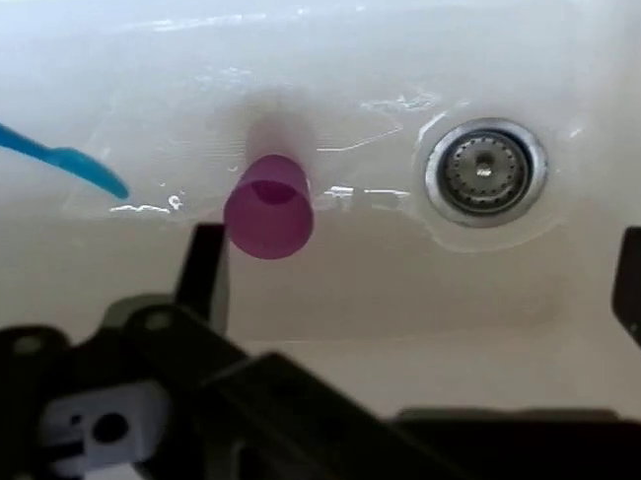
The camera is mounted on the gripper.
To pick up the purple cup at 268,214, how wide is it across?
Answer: 79 mm
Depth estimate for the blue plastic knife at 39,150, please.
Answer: 683 mm
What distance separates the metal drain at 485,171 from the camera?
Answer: 682 mm
